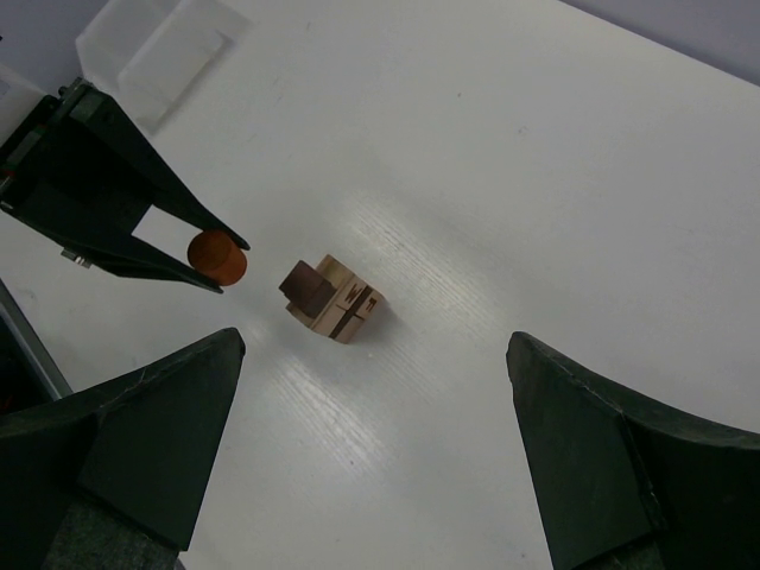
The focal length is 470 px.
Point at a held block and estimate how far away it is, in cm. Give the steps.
Pixel: (216, 257)
Edges: (195, 236), (239, 279)
Apparent span = √((239 - 195)² + (279 - 236)²) = 62 px
Actual span ≈ 3.9 cm
Depth = focal length × actual span / apparent span = 470 × 3.9 / 62 = 29.6 cm
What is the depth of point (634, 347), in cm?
39.1
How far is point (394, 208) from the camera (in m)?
0.492
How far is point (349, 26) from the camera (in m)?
0.575
